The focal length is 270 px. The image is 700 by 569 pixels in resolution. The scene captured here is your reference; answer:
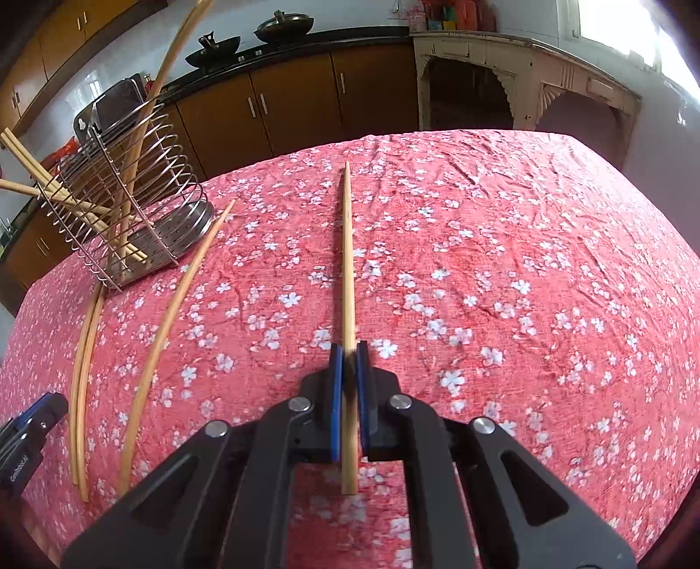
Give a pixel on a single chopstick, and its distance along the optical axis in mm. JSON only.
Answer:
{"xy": [348, 272], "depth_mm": 161}

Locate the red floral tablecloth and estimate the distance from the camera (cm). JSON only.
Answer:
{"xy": [525, 285], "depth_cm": 14.2}

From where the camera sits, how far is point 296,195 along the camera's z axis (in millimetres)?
231

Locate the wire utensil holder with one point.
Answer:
(131,219)

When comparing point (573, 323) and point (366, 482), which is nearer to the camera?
point (366, 482)

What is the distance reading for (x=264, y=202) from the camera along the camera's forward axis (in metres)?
0.232

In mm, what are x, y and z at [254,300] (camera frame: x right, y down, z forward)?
(-59, 10, 161)

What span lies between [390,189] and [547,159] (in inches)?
9.54

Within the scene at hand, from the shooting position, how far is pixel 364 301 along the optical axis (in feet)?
0.496

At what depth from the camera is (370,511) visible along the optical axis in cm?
8.3

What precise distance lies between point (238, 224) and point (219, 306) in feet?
0.284

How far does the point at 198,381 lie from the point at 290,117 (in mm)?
1298

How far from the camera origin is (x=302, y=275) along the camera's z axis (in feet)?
0.557

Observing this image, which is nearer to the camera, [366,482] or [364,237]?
[366,482]

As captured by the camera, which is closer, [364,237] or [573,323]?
[573,323]

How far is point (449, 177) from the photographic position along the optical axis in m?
0.226

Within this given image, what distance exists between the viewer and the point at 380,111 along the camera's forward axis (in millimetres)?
1154

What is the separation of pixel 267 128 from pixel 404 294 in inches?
50.68

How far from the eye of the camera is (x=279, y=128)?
1117mm

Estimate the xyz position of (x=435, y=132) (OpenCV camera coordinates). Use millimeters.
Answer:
(116, -205, 305)
